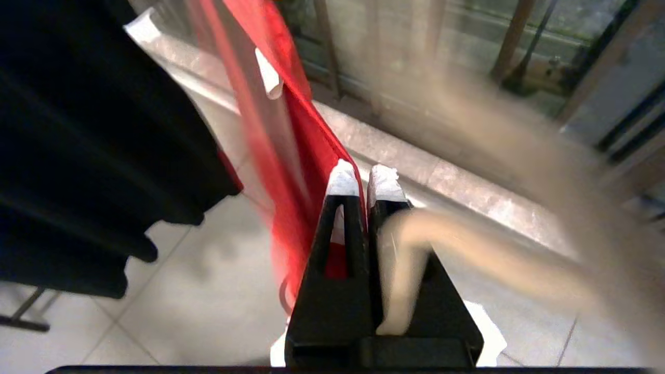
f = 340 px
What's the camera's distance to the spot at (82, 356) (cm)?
112.4 centimeters.
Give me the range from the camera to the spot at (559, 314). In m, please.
0.940 meters.
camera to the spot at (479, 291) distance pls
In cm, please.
99.9 centimeters.
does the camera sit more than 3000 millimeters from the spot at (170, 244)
No.
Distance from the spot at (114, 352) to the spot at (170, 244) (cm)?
38.4 centimeters.
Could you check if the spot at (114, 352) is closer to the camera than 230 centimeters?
Yes.
